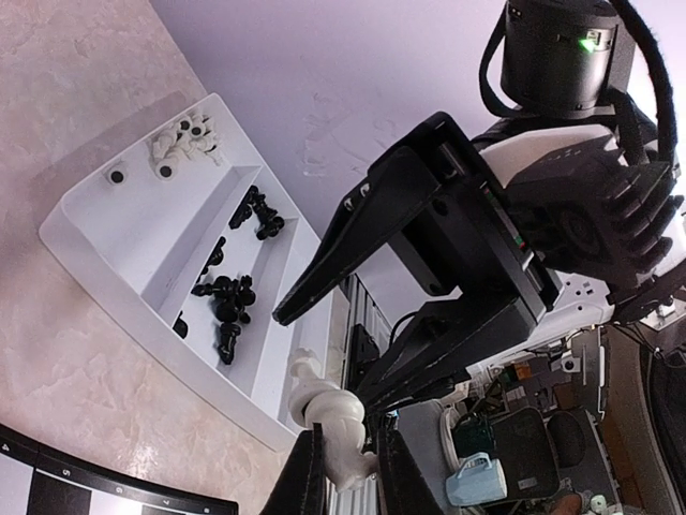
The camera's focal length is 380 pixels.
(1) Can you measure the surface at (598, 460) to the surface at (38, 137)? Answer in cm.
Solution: 368.9 cm
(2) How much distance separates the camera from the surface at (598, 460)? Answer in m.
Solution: 2.383 m
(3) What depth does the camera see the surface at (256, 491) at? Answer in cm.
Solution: 25.3 cm
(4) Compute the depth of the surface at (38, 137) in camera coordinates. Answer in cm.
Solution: 18.9 cm
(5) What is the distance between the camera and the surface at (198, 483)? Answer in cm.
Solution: 21.1 cm
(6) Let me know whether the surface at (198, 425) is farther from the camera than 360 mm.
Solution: No
